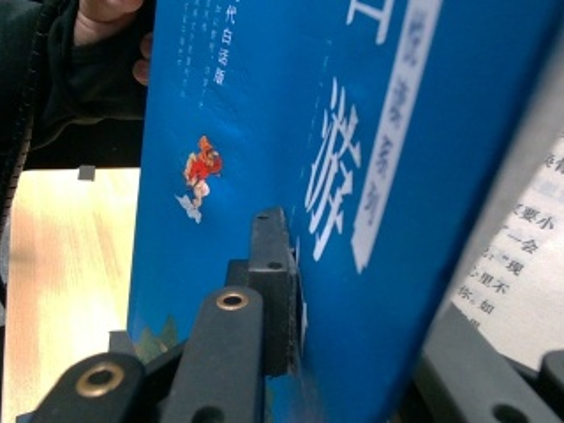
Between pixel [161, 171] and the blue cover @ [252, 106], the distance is ninety-two millimetres.
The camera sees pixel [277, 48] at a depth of one hundred eight millimetres.
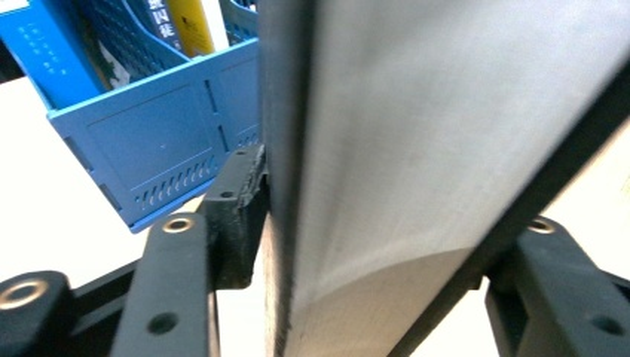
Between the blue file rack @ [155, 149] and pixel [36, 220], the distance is one hundred sixteen millimetres.
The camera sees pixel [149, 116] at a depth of one hundred eighty-nine millimetres.
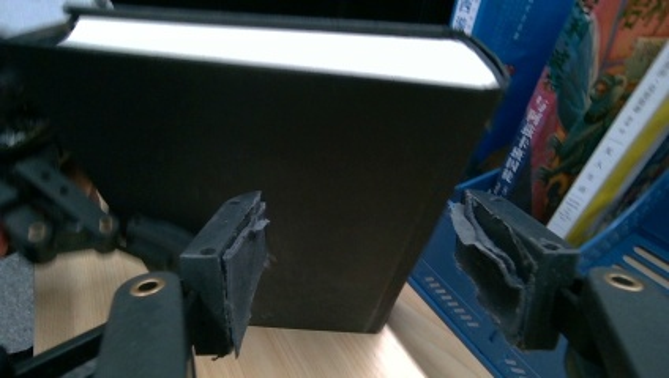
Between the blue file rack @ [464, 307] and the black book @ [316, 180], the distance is one hundred seventy millimetres.
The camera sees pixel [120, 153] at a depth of one hundred forty-one millimetres.
